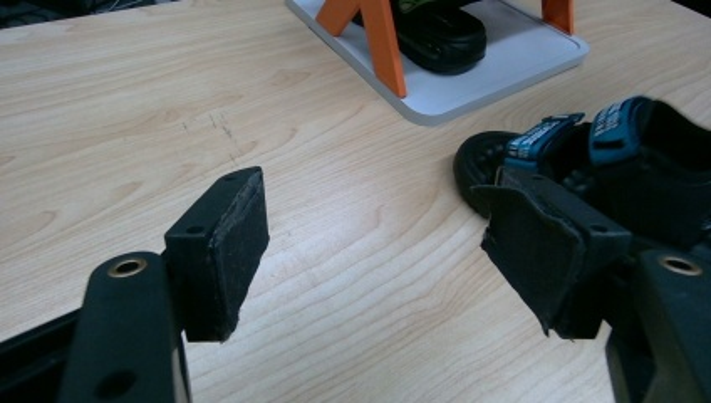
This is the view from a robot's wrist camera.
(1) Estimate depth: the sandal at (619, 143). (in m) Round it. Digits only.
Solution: 0.19
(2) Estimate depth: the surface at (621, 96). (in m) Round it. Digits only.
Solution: 0.36
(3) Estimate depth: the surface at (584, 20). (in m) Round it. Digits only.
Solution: 0.46
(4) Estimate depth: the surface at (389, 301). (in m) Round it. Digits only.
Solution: 0.21
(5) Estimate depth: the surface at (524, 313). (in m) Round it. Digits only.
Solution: 0.21
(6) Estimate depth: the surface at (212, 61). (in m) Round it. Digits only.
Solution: 0.33
